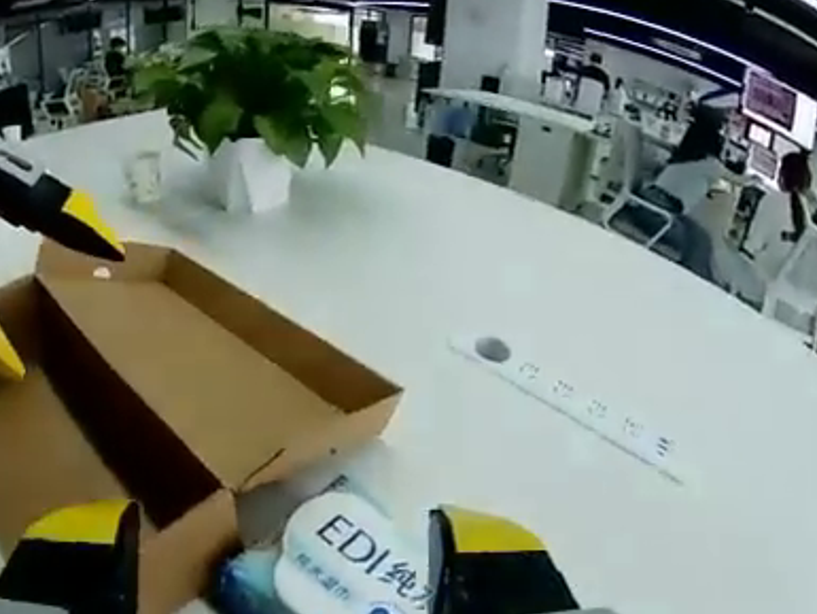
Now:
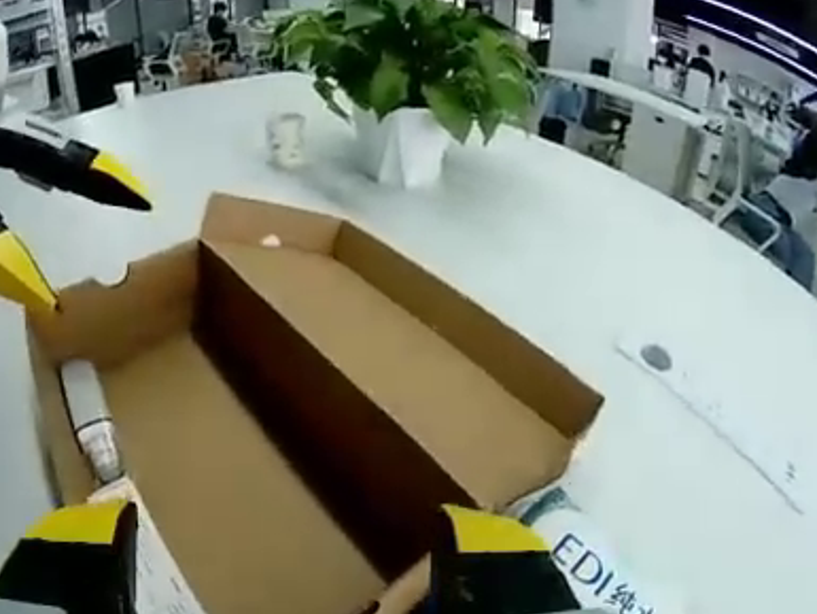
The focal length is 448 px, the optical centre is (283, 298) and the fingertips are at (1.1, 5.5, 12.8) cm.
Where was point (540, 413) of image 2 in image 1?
[342, 409]
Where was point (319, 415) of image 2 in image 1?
[120, 420]
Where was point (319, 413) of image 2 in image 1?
[119, 418]
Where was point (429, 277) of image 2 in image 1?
[238, 294]
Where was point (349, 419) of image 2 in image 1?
[136, 420]
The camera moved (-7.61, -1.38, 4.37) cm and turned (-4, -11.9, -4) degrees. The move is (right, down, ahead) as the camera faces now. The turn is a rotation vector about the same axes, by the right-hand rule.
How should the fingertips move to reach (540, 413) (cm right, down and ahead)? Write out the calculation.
Match in image 1: (342, 409)
Lens distortion: too large to triangulate
Depth by eye ≈ 27.4 cm
Right of the camera ≈ 18.3 cm
Down from the camera ≈ 8.2 cm
Offset = (right, down, depth) - fingertips = (18.3, 8.2, 27.4) - (1.1, 5.5, 12.8) = (17.2, 2.7, 14.6) cm
Would the fingertips close on that exact spot? no
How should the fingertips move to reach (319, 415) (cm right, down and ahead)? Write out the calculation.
Match in image 1: (120, 420)
Lens distortion: too large to triangulate
Depth by eye ≈ 26.0 cm
Right of the camera ≈ 2.2 cm
Down from the camera ≈ 7.0 cm
Offset = (right, down, depth) - fingertips = (2.2, 7.0, 26.0) - (1.1, 5.5, 12.8) = (1.1, 1.5, 13.2) cm
Would the fingertips close on that exact spot? no
